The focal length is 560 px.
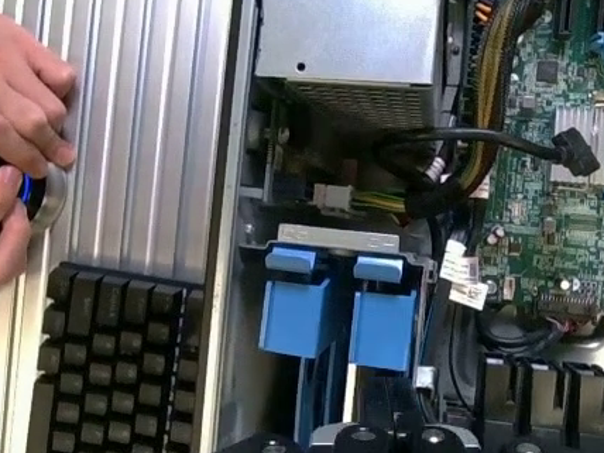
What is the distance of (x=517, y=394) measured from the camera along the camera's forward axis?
23.9cm

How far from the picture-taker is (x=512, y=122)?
0.312 m

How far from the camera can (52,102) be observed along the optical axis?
1.241 feet

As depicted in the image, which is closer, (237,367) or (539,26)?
(237,367)

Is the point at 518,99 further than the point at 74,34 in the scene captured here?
No

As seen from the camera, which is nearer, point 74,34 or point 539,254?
point 539,254

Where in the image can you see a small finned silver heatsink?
(594,143)

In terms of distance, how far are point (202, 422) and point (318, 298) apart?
0.190ft

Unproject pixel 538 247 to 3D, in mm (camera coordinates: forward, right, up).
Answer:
(306, 134, -12)

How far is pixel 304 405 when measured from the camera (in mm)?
225

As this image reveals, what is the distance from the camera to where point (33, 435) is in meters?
0.367

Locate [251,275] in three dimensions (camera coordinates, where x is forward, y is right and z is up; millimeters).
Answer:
(215, -19, -19)

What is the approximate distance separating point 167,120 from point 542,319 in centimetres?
27.4

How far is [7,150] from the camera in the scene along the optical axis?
35.7 centimetres

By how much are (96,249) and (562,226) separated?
0.306m

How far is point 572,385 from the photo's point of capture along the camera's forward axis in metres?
0.235

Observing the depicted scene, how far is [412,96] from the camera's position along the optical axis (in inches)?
7.80

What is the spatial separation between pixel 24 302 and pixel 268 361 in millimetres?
247
